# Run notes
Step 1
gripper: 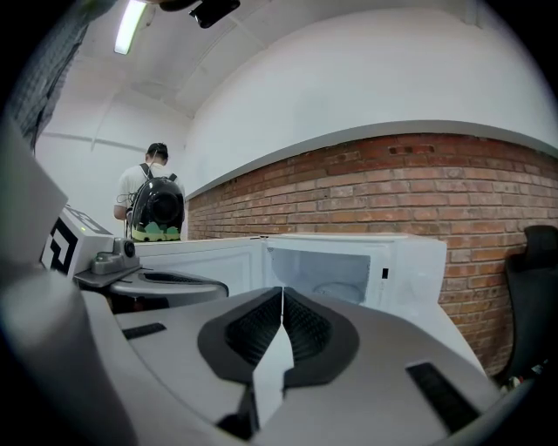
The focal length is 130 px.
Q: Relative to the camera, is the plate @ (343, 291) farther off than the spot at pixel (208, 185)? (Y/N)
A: N
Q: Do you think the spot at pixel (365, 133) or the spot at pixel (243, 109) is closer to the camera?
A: the spot at pixel (365, 133)
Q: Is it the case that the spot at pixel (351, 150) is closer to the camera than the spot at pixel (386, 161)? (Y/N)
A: N
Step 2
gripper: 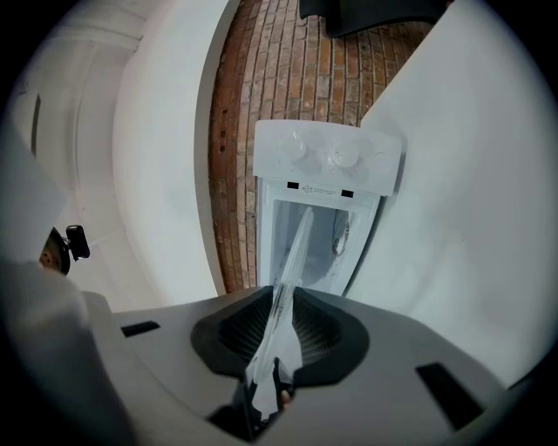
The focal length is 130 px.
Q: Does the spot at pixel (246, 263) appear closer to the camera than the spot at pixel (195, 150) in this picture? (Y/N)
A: N
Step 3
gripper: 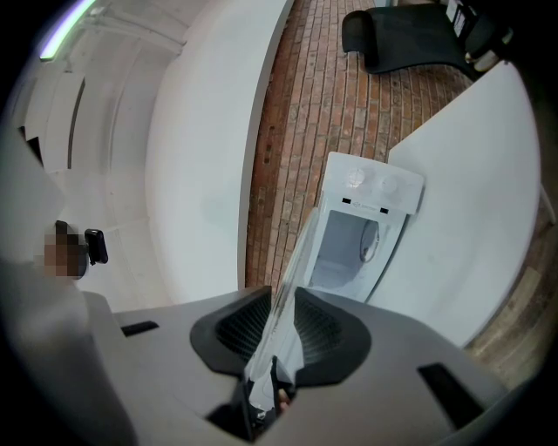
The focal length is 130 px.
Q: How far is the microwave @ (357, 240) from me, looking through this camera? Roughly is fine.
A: 22 inches
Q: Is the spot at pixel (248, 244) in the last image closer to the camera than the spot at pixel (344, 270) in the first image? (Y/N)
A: N
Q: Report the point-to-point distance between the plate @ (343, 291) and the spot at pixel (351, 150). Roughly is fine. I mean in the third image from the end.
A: 25 inches
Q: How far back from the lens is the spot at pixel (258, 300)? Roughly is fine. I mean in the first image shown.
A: 3 inches
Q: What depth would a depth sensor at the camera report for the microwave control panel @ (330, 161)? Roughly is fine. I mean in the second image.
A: 7 inches
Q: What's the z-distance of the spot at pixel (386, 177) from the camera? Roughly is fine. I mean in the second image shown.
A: 7 inches
